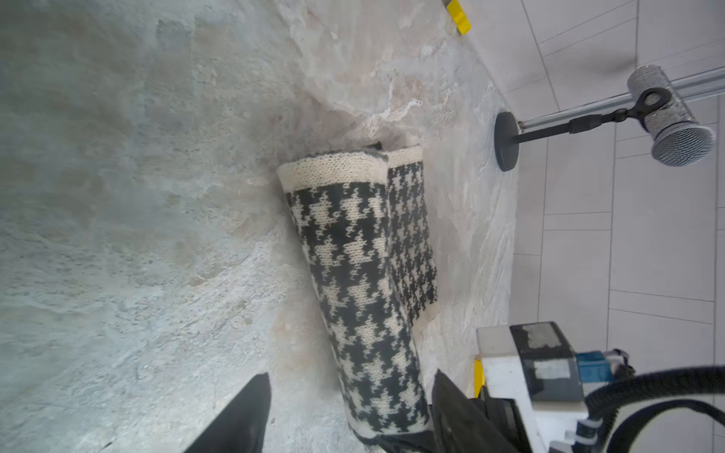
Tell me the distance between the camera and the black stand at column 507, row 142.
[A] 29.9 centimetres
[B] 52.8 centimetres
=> [B]
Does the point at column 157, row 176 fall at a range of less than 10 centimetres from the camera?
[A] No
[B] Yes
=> [A]
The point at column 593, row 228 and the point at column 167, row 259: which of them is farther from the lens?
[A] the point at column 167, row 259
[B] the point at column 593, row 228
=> [B]
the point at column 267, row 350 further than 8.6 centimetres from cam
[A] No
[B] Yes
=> [B]
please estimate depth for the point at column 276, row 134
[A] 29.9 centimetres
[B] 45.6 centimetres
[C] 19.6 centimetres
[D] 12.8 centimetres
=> [C]
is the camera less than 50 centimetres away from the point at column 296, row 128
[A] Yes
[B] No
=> [A]
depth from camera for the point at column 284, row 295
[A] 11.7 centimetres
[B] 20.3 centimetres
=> [B]
